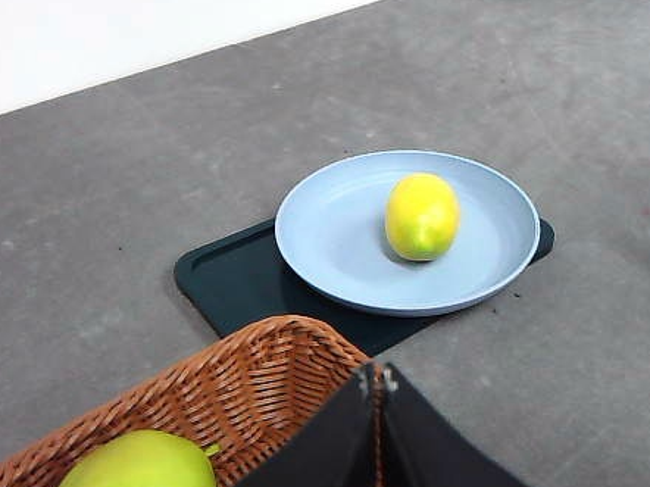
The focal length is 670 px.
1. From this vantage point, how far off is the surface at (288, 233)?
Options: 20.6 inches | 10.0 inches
20.6 inches
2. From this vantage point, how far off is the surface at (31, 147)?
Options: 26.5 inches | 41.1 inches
26.5 inches
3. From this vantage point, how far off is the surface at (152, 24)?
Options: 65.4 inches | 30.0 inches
30.0 inches
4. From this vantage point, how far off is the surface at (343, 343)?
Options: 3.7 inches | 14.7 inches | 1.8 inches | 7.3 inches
14.7 inches
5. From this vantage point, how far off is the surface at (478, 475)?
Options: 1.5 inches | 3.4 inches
3.4 inches
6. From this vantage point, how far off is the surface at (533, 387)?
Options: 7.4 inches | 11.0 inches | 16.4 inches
16.4 inches
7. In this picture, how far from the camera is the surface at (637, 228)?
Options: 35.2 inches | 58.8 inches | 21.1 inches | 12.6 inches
21.1 inches
